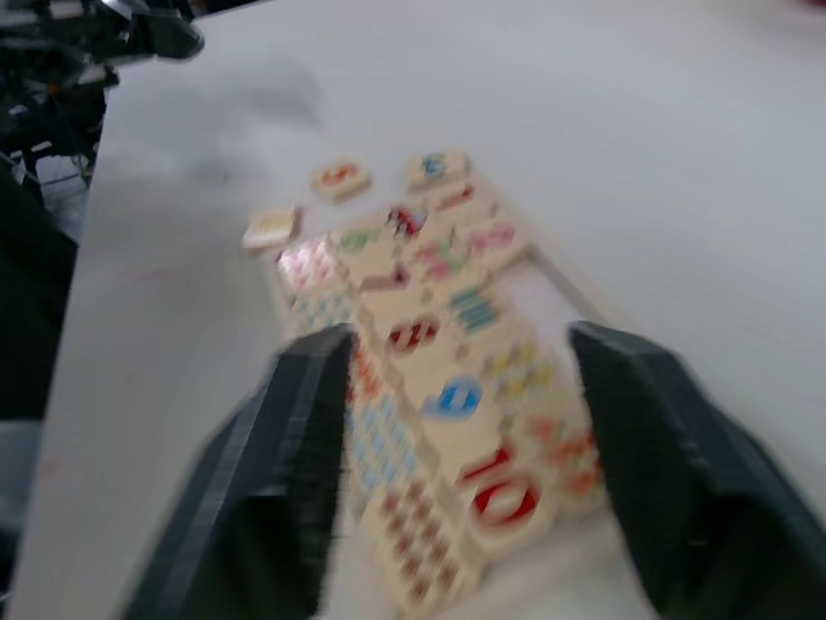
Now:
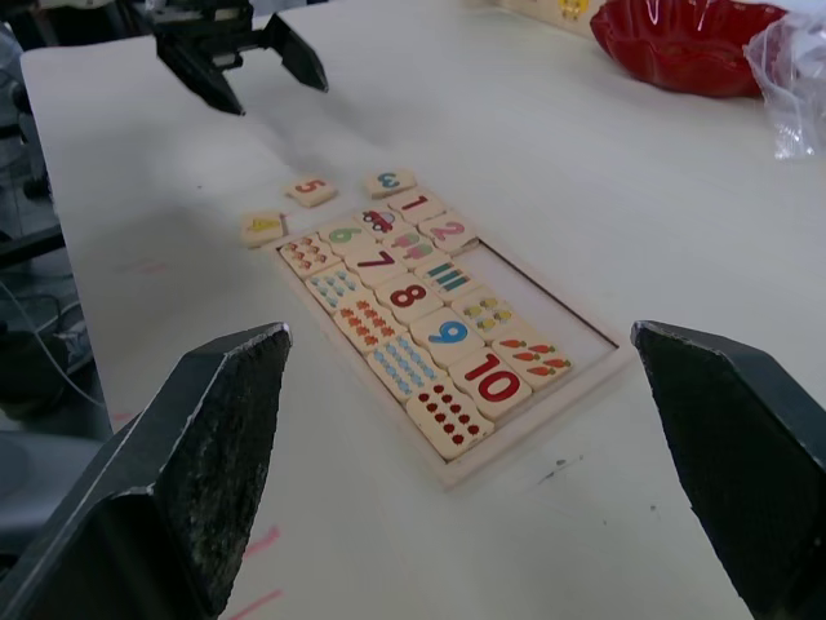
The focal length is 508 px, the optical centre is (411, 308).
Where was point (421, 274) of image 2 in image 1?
[439, 303]
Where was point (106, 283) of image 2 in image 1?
[100, 293]
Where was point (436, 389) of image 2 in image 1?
[411, 493]
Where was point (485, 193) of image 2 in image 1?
[560, 180]
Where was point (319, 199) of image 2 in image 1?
[346, 191]
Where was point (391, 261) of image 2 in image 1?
[406, 281]
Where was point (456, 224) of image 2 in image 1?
[505, 226]
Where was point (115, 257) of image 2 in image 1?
[119, 262]
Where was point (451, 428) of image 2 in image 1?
[414, 567]
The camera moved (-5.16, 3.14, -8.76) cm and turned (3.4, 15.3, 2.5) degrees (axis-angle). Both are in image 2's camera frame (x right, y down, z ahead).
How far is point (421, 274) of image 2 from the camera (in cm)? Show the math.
Match in image 1: (439, 303)
Lens distortion: small
Corrected for the turn = (439, 303) rotated by (-3.4, -15.3, -2.5) degrees = (302, 335)
Parallax in x = 302 - 421 = -119 px
Pixels from centre = 302 - 411 = -109 px
Depth = (focal length * move right - pixels from centre * move ahead) / parallax = (508 * (-5.16) - (-109) * (-8.76)) / (-119) = (-2621.28 - 954.84) / (-119) = -3576.12 / (-119) = 30.1 cm
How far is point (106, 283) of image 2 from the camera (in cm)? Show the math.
Match in image 1: (100, 293)
Lens distortion: small
Corrected for the turn = (100, 293) rotated by (-3.4, -15.3, -2.5) degrees = (-130, 344)
Parallax in x = -130 - 106 = -236 px
Pixels from centre = -130 - 411 = -541 px
Depth = (focal length * move right - pixels from centre * move ahead) / parallax = (508 * (-5.16) - (-541) * (-8.76)) / (-236) = (-2621.28 - 4739.16) / (-236) = -7360.44 / (-236) = 31.2 cm
